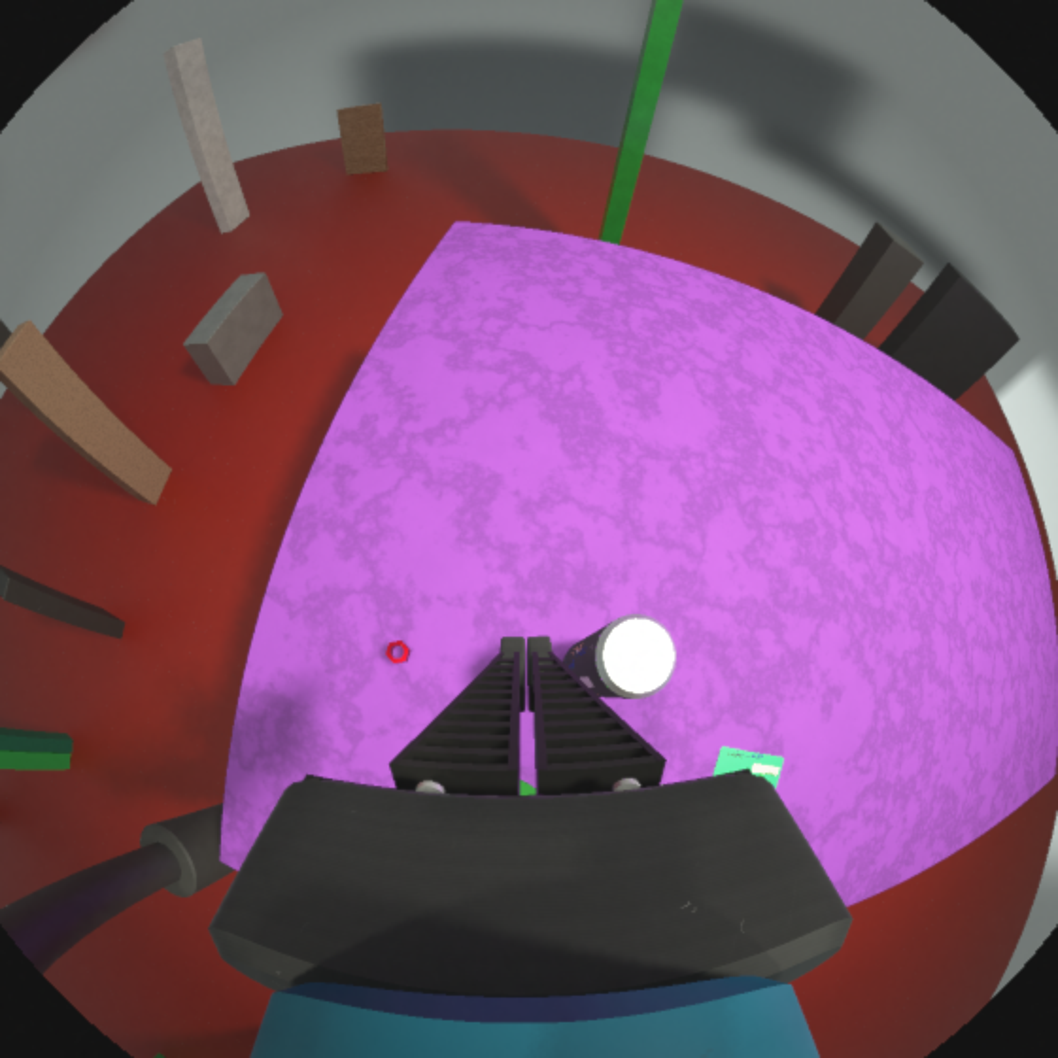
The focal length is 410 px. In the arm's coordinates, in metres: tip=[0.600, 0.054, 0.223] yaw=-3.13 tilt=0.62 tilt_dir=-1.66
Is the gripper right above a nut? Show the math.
Nut: at (390, 652)
Going straight down, the gripper lands at: (506, 673)
Offset right in the picture: about -0.104 m
Offset up in the picture: about 0.014 m
Picture right, in the arm's axes = (cos(yaw), sin(yaw)) = (cos(-3.13), sin(-3.13)) = (-1.000, -0.012)
Picture up, in the arm's axes = (-sin(yaw), cos(yaw)) = (0.012, -1.000)
Move = offset right * picture right + offset up * picture up = -0.104 * (-1.000, -0.012) + 0.014 * (0.012, -1.000) = (0.104, -0.013) m
Goal = tip + move = (0.600, 0.054) + (0.104, -0.013) = (0.704, 0.041) m
Distance to move = sqrt(0.104^2 + (-0.013)^2) = 0.105 m
Lined up (within 0.02 m)? 0.105 >= 0.02, so no
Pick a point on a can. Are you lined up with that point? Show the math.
Can: at (624, 658)
Going straight down, the gripper lands at: (506, 673)
Offset right in the picture: about 0.066 m
Offset up in the picture: about 0.001 m
Picture right, in the arm's axes = (cos(yaw), sin(yaw)) = (cos(-3.13), sin(-3.13)) = (-1.000, -0.012)
Picture up, in the arm's axes = (-sin(yaw), cos(yaw)) = (0.012, -1.000)
Move = offset right * picture right + offset up * picture up = 0.066 * (-1.000, -0.012) + 0.001 * (0.012, -1.000) = (-0.066, -0.002) m
Goal = tip + move = (0.600, 0.054) + (-0.066, -0.002) = (0.534, 0.052) m
Distance to move = sqrt((-0.066)^2 + (-0.002)^2) = 0.066 m
Lined up (within 0.02 m)? 0.066 >= 0.02, so no
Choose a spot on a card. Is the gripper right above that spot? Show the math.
Card: at (749, 760)
Going straight down, the gripper lands at: (506, 673)
Offset right in the picture: about 0.241 m
Offset up in the picture: about -0.110 m
Picture right, in the arm's axes = (cos(yaw), sin(yaw)) = (cos(-3.13), sin(-3.13)) = (-1.000, -0.012)
Picture up, in the arm's axes = (-sin(yaw), cos(yaw)) = (0.012, -1.000)
Move = offset right * picture right + offset up * picture up = 0.241 * (-1.000, -0.012) + (-0.110) * (0.012, -1.000) = (-0.242, 0.107) m
Goal = tip + move = (0.600, 0.054) + (-0.242, 0.107) = (0.358, 0.161) m
Distance to move = sqrt((-0.242)^2 + 0.107^2) = 0.265 m
Lined up (within 0.02 m)? 0.265 >= 0.02, so no
